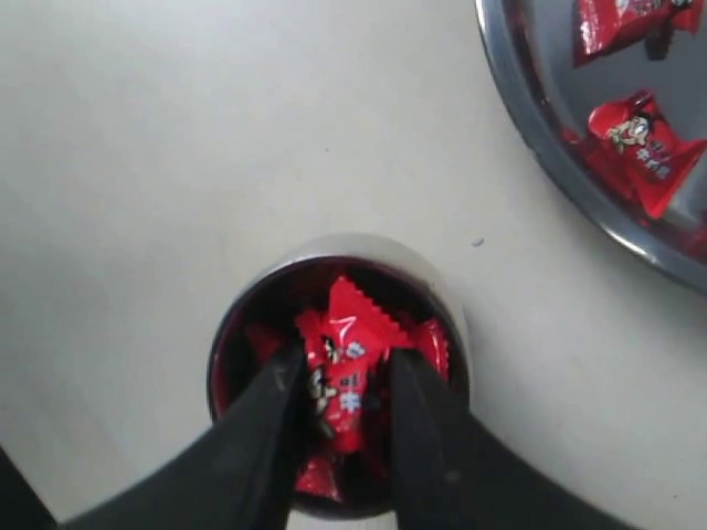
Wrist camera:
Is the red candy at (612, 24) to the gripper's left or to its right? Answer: right
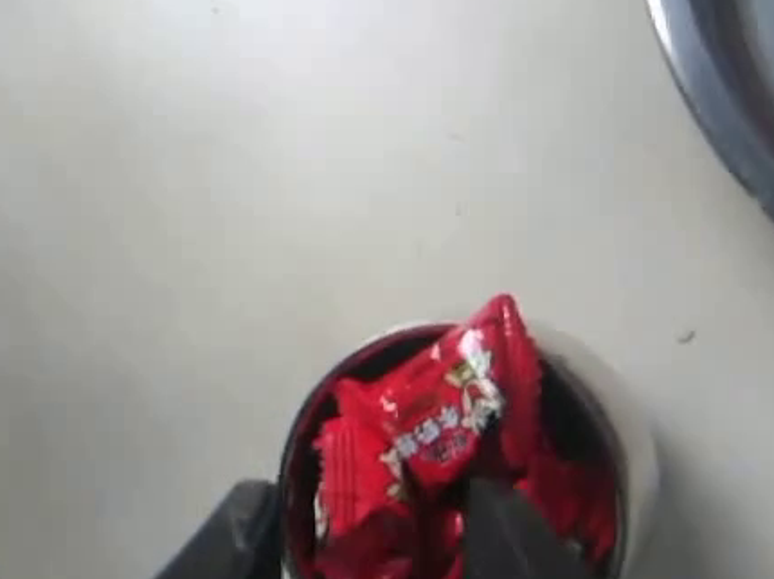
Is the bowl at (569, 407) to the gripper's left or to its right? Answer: right
